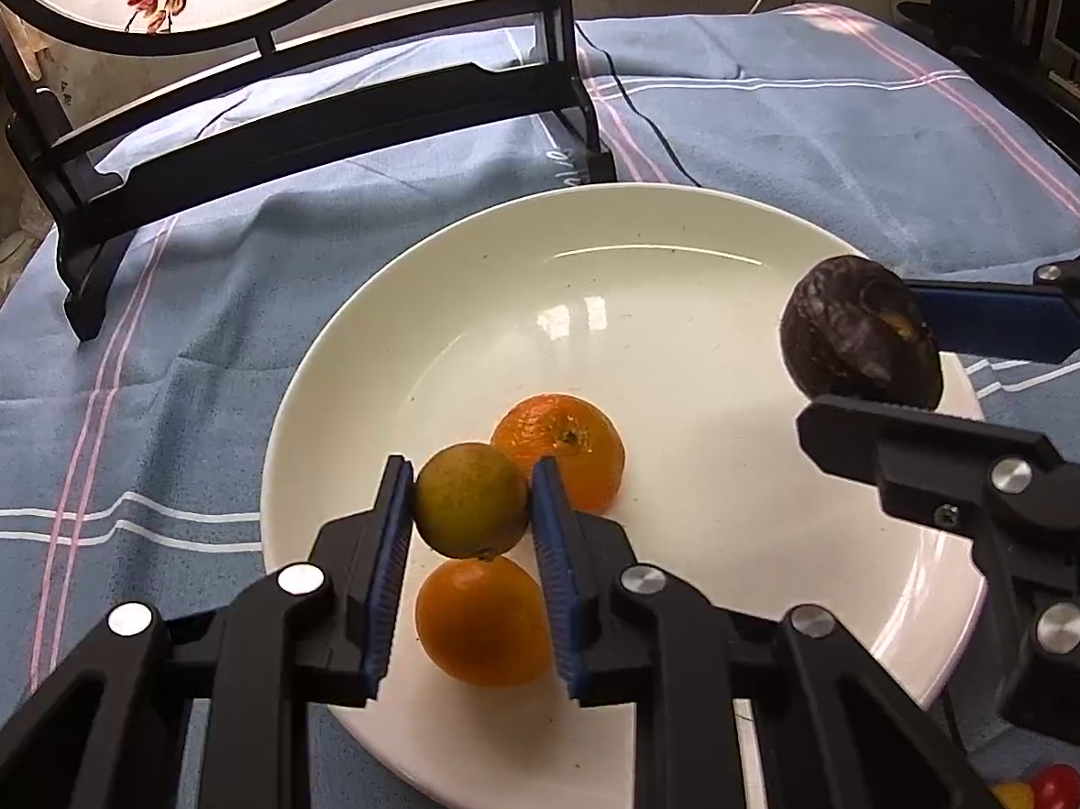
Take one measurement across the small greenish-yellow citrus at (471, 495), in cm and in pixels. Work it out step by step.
True size ≈ 2.4 cm
Edges: (471, 442), (471, 558)
Size in the image = 558 - 442 = 116 px
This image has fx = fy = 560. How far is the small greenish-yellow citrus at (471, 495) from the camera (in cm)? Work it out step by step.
Distance from the camera = focal length * true size / size in the image = 560 * 2.4 / 116 = 11.6 cm
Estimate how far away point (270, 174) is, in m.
0.332
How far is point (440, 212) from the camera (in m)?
0.325
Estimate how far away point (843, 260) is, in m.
0.105
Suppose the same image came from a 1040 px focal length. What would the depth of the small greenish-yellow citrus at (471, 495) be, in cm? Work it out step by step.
Distance from the camera = focal length * true size / size in the image = 1040 * 2.4 / 116 = 21.5 cm
